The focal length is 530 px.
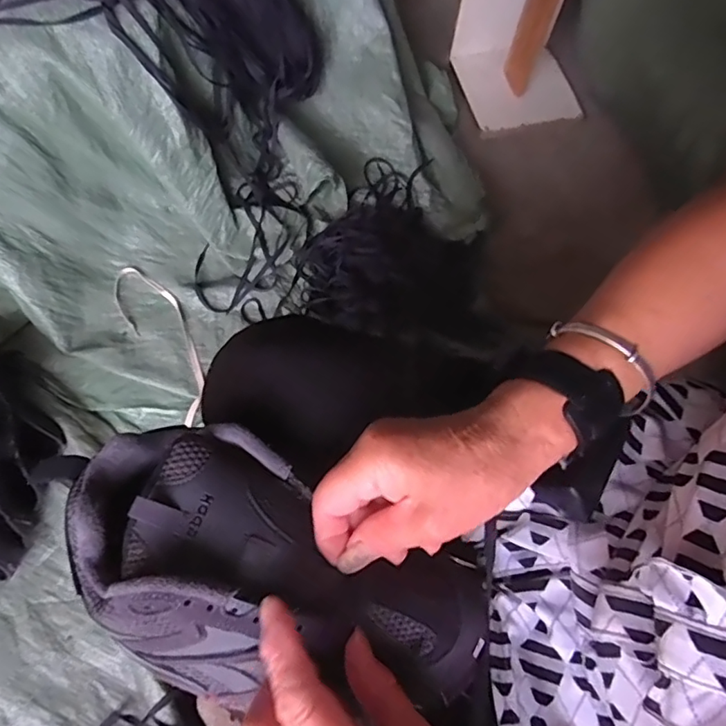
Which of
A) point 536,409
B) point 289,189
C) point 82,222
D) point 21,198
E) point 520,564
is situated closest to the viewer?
point 536,409

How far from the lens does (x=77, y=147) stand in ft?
2.315

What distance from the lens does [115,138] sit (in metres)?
0.722

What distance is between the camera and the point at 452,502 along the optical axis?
0.853ft

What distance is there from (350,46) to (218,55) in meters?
0.258

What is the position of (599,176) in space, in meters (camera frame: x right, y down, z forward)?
(0.448, -0.355, 1.006)

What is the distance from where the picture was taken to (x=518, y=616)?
33.0 centimetres

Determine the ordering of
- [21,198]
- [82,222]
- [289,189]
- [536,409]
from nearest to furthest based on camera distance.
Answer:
[536,409], [21,198], [82,222], [289,189]

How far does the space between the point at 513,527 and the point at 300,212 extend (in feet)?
2.198

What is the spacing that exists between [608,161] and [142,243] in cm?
87.2

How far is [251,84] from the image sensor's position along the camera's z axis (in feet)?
2.615

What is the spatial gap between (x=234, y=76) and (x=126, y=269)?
0.337m

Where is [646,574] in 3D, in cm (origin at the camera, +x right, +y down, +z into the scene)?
(12.5, 9.3, 23.8)

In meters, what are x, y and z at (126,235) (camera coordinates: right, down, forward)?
(-0.374, -0.201, 0.834)

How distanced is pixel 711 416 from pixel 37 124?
0.776 metres

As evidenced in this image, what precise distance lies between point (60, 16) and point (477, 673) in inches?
30.89

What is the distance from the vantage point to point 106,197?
80.2cm

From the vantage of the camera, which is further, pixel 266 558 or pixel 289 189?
pixel 289 189

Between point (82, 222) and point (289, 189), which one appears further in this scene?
point (289, 189)

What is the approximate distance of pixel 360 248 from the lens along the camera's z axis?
79.2 cm

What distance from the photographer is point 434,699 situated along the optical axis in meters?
0.294

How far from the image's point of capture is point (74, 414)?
0.733 m
